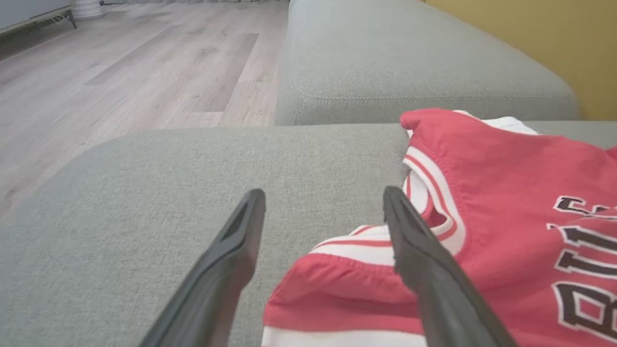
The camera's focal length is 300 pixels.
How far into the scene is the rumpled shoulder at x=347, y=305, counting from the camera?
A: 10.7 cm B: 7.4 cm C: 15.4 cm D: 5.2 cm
C: 15.4 cm

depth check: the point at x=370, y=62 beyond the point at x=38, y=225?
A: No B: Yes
B: Yes

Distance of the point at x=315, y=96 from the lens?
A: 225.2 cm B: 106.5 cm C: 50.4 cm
C: 50.4 cm

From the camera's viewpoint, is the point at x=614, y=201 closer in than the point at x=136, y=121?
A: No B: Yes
B: Yes

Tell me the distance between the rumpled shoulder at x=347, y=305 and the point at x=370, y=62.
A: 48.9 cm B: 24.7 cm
A: 48.9 cm

